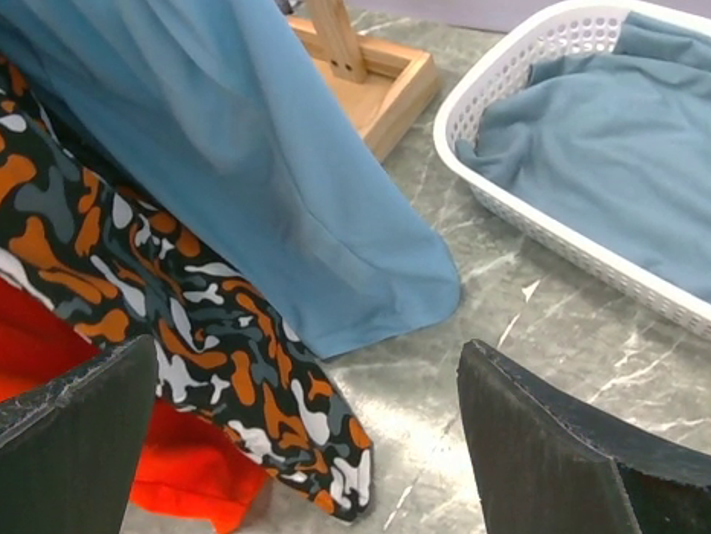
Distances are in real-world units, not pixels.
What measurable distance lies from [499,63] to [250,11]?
1.128 feet

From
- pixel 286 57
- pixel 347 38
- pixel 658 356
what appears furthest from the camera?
pixel 347 38

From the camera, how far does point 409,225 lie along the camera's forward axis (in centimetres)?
46.5

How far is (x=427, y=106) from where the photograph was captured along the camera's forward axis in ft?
2.292

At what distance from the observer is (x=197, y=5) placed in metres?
0.305

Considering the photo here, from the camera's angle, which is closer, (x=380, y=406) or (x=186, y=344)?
(x=186, y=344)

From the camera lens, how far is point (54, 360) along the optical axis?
1.165 ft

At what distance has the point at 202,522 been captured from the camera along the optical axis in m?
0.525

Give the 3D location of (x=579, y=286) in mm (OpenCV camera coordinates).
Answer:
(196, 17, 536)

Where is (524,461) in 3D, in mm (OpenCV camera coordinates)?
(28, 32, 99)

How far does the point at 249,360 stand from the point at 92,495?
0.318 metres

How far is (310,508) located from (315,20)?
20.58 inches

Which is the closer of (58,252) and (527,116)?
(58,252)

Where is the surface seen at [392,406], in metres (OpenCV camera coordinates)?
(0.032, 0.123, 0.529)

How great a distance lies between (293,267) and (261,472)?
18.0 cm

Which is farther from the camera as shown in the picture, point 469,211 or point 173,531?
point 469,211

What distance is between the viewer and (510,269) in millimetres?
563

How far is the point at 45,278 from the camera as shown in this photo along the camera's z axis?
29.5 centimetres

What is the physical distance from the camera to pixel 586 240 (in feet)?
1.509

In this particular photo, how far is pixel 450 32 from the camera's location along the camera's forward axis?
74.8cm

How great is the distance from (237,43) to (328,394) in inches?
11.42

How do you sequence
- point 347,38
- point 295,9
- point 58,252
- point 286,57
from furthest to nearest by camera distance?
point 295,9 > point 347,38 > point 286,57 > point 58,252

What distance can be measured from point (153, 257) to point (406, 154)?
363 mm
